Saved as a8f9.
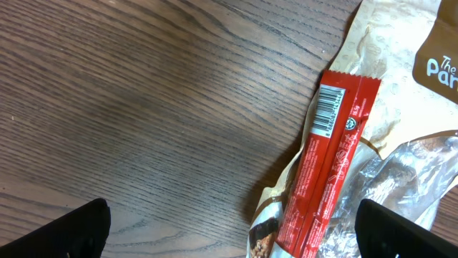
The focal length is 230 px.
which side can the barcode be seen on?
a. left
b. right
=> b
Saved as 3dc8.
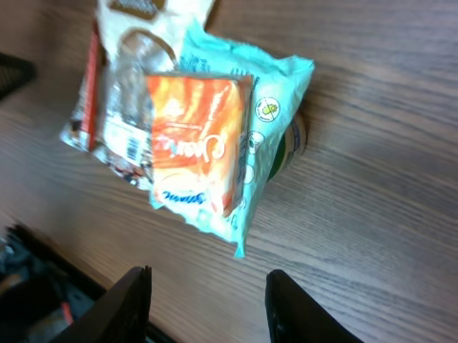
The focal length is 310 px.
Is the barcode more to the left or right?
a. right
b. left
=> b
